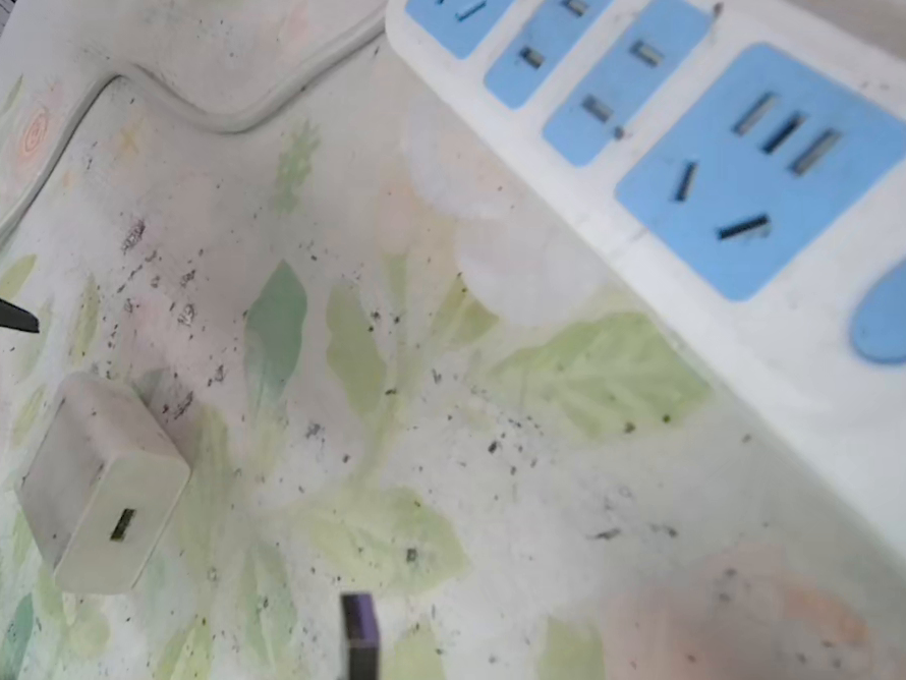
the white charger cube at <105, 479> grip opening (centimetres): 5.5
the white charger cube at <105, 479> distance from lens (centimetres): 22.6
